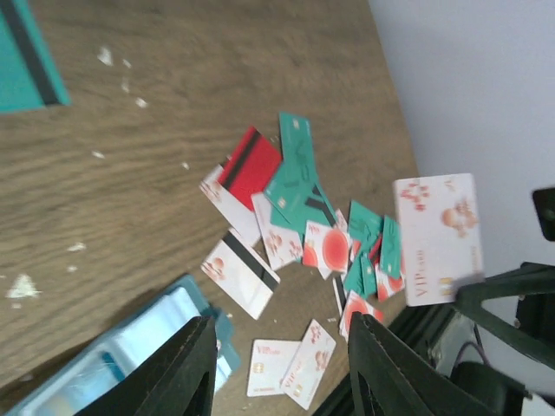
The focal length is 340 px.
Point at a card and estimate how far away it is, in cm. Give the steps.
Pixel: (303, 376)
Endpoints: (293, 399), (324, 330)
Apparent span = √((324 − 293)² + (399 − 330)²) = 76 px
True span ≈ 8.4 cm
Depth = focal length × true span / apparent span = 340 × 8.4 / 76 = 37.6 cm
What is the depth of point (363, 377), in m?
0.085
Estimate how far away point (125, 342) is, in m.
0.253
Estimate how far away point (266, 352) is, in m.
0.355
